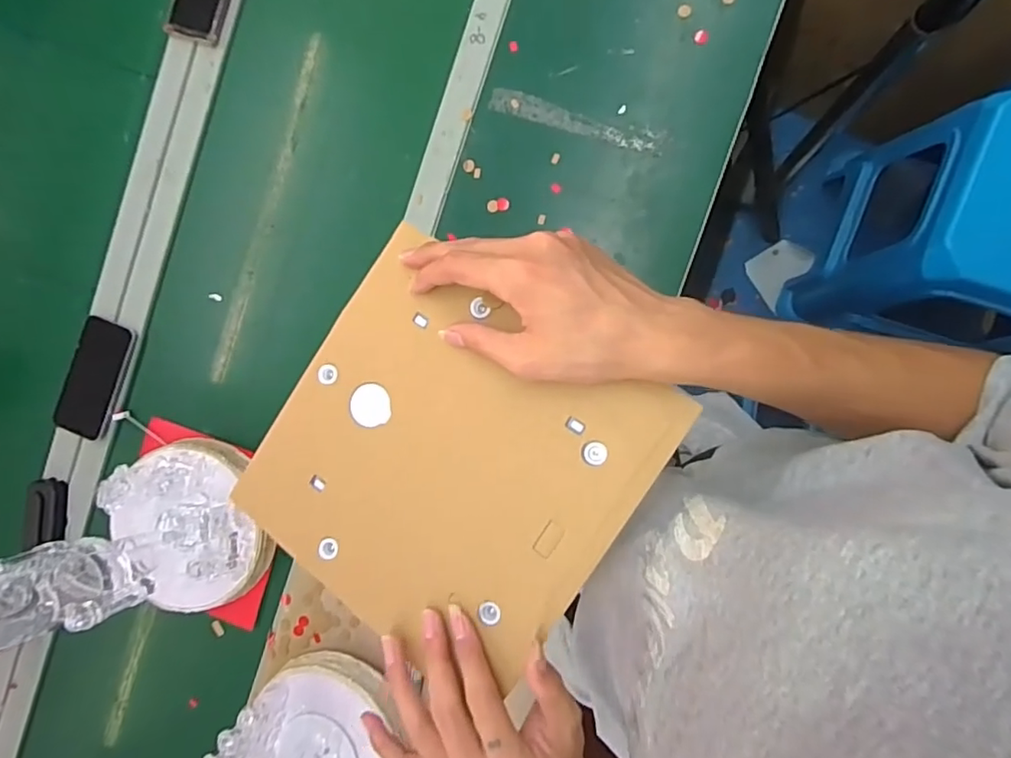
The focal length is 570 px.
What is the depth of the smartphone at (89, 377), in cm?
75.8
